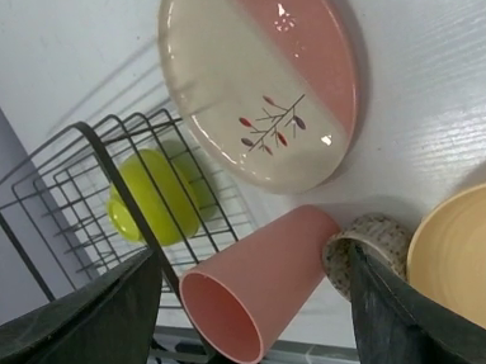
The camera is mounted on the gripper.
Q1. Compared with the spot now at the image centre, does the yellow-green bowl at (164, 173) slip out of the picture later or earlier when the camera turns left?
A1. later

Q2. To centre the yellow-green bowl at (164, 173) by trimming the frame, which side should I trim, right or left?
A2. right

